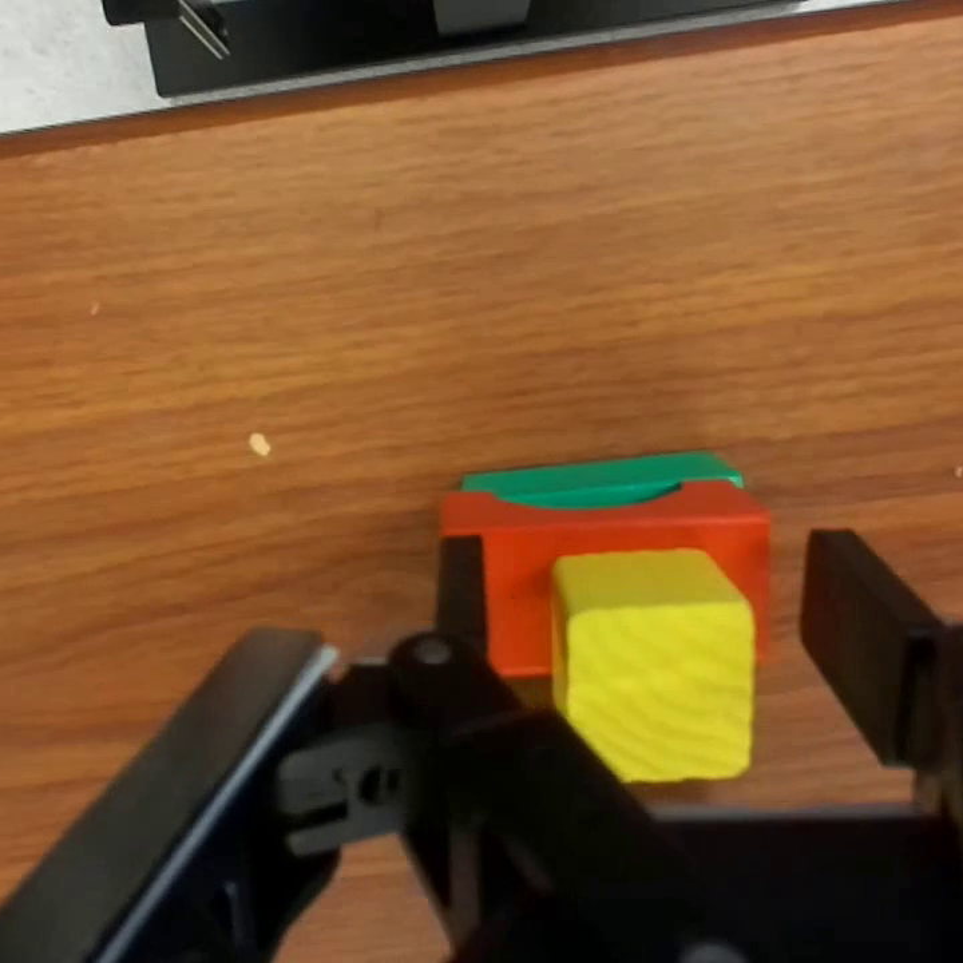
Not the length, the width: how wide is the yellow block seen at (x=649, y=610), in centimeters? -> Around 3 cm
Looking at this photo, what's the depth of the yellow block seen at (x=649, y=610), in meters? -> Around 0.15 m
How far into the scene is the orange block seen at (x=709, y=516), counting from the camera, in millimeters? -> Around 178 mm
